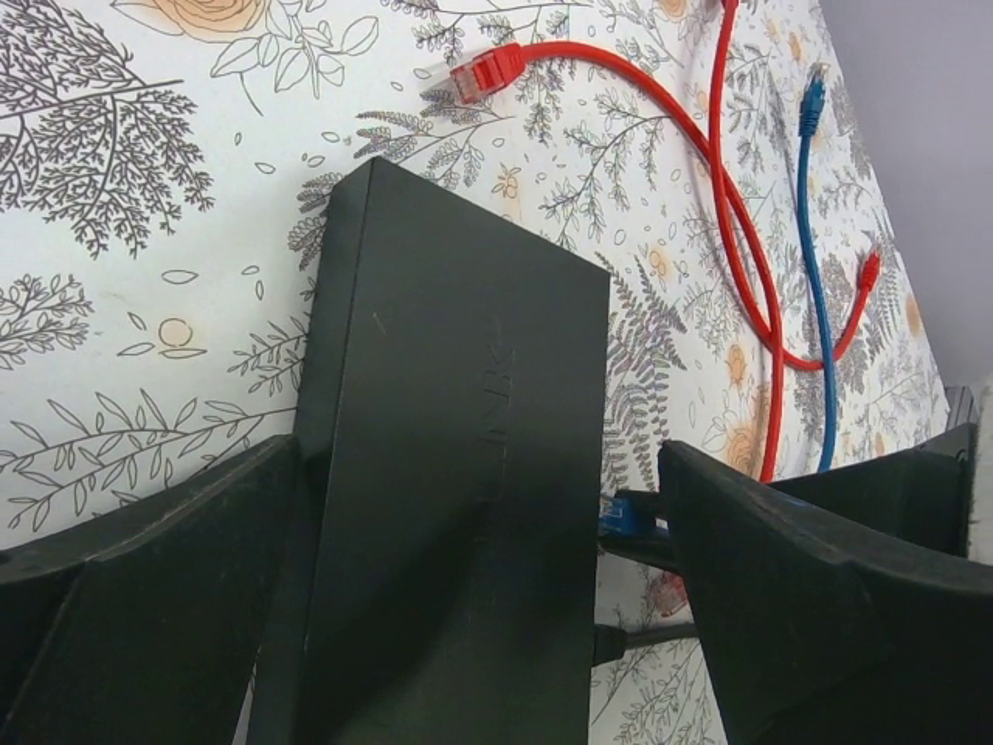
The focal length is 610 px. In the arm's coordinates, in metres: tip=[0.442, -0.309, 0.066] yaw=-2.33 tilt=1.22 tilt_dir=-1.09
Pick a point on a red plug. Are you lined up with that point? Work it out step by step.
Red plug: at (484, 76)
Going straight down, the gripper lands at: (443, 455)
Error right in the image ≈ 0.023 m
Error up in the image ≈ 0.132 m
Image right, in the arm's axes = (cos(yaw), sin(yaw)) = (cos(-2.33), sin(-2.33)) = (-0.688, -0.725)
Image up, in the arm's axes = (-sin(yaw), cos(yaw)) = (0.725, -0.688)
Move = error right × image right + error up × image up = 0.023 × (-0.688, -0.725) + 0.132 × (0.725, -0.688) = (0.080, -0.107) m
New position = tip + move = (0.442, -0.309) + (0.080, -0.107) = (0.522, -0.416) m
Distance to move = √(0.080² + (-0.107)²) = 0.134 m
Lined up (within 0.02 m)? 0.134 ≥ 0.02, so no
